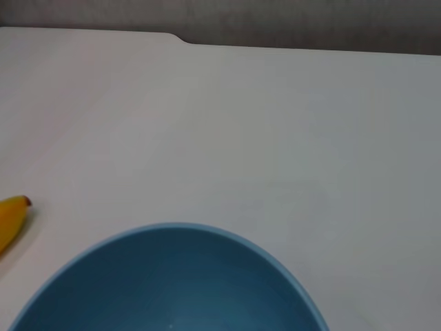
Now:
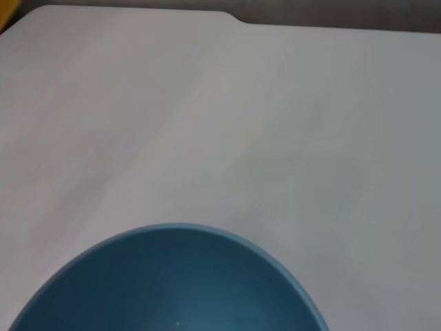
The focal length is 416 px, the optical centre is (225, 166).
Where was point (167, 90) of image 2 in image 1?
[114, 104]
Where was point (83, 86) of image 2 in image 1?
[33, 101]
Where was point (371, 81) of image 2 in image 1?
[293, 94]
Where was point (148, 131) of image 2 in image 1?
[95, 140]
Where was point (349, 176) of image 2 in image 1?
[270, 174]
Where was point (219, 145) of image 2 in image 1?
[160, 151]
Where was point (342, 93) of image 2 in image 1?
[269, 104]
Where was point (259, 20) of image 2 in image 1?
[202, 41]
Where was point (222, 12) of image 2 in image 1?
[169, 33]
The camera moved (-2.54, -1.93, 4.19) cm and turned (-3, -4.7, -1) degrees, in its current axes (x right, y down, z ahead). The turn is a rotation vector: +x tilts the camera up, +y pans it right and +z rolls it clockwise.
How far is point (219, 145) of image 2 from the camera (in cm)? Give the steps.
Same point in image 1: (160, 151)
Lens distortion: small
With the camera's turn undone = (160, 151) rotated by (3, 4.7, 1) degrees = (195, 129)
Parallax in x = 195 − 219 = -24 px
Pixels from centre = 195 − 225 = -30 px
Depth = (focal length × move right − pixels from centre × move ahead) ÷ parallax = (416 × (-2.54) − (-30) × 4.19) ÷ (-24) = (-1056.64 − (-125.7)) ÷ (-24) = -930.94 ÷ (-24) = 38.8 cm
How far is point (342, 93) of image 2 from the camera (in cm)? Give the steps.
Same point in image 1: (269, 104)
Lens distortion: small
With the camera's turn undone = (269, 104) rotated by (3, 4.7, 1) degrees = (306, 82)
Parallax in x = 306 − 342 = -36 px
Pixels from centre = 306 − 225 = 81 px
Depth = (focal length × move right − pixels from centre × move ahead) ÷ parallax = (416 × (-2.54) − 81 × 4.19) ÷ (-36) = (-1056.64 − 339.39) ÷ (-36) = -1396.03 ÷ (-36) = 38.8 cm
